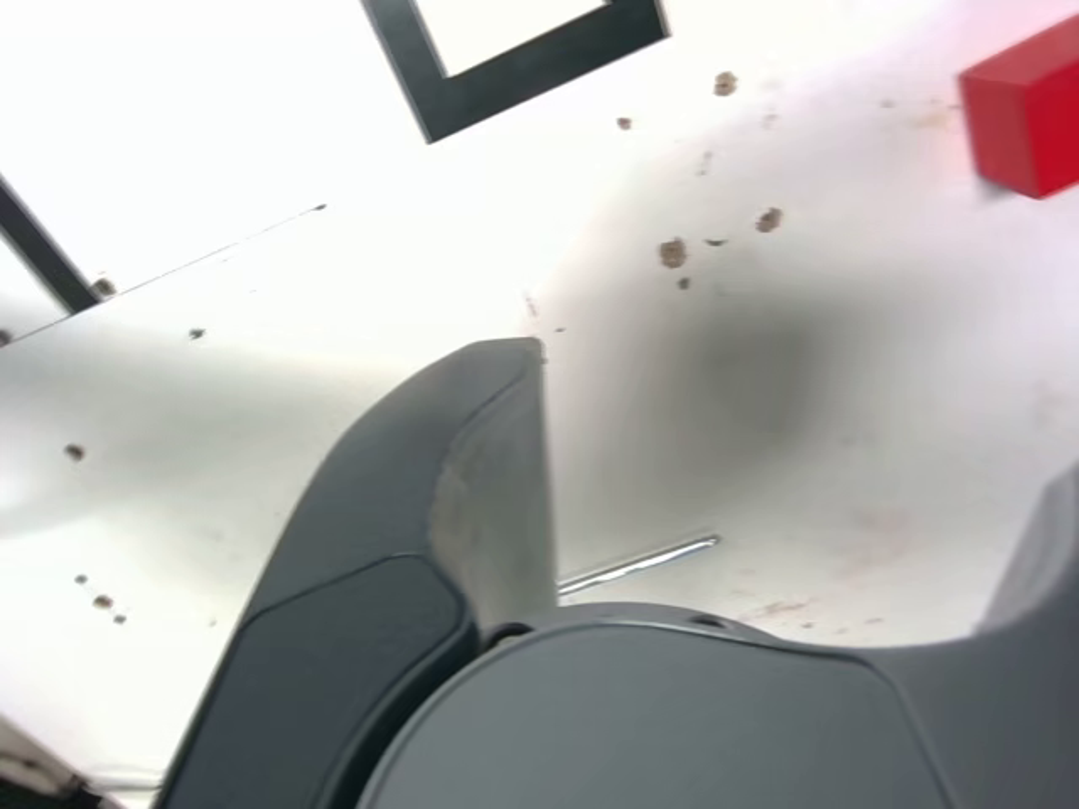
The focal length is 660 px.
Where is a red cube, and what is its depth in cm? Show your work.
Position in the image: (1027, 110)
Edges: (1018, 42), (1018, 192)
Size in pixels = 192 - 42 = 150 px
Real size ≈ 5.0 cm
Distance from the camera = focal length · real size / size in pixels = 660 · 5.0 / 150 = 22.0 cm
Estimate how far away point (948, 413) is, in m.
0.306
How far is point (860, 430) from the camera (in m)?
0.313
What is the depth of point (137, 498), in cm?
35.7
